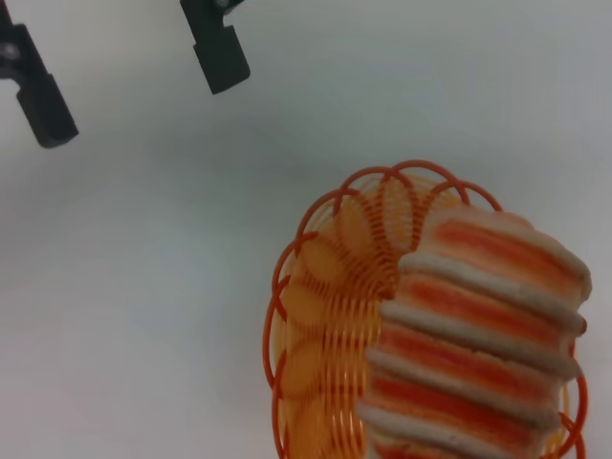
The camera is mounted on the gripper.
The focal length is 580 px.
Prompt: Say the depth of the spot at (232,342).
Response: Maybe 28.6 centimeters.

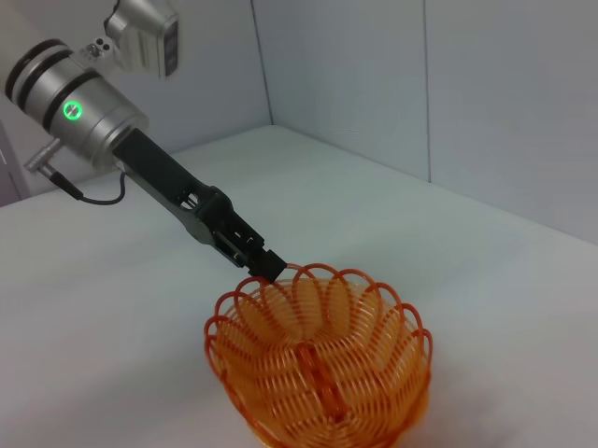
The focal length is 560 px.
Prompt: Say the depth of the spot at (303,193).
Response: Maybe 68.9 centimeters.

